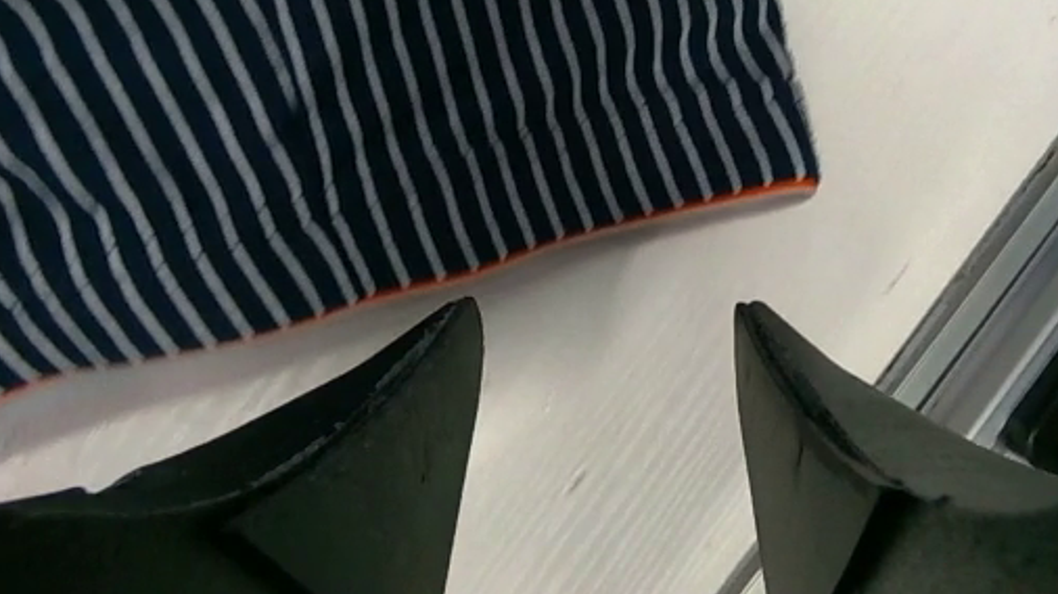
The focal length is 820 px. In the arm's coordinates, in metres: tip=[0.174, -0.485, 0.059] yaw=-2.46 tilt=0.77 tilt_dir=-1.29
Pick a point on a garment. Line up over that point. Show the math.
Garment: pixel (383, 1)
Spot straight below the gripper: (561, 262)
Gap right in the image ~ -0.036 m
Gap up in the image ~ 0.055 m
Image right, in the arm's axes = (cos(yaw), sin(yaw)) = (cos(-2.46), sin(-2.46)) = (-0.777, -0.630)
Image up, in the arm's axes = (-sin(yaw), cos(yaw)) = (0.630, -0.777)
Move = gap right * image right + gap up * image up = -0.036 * (-0.777, -0.630) + 0.055 * (0.630, -0.777) = (0.063, -0.020) m
Target = tip + move = (0.174, -0.485) + (0.063, -0.020) = (0.237, -0.505) m
Length of the move = sqrt(0.063**2 + (-0.020)**2) = 0.066 m
Already lined up (within 0.02 m)? 0.066 >= 0.02, so no
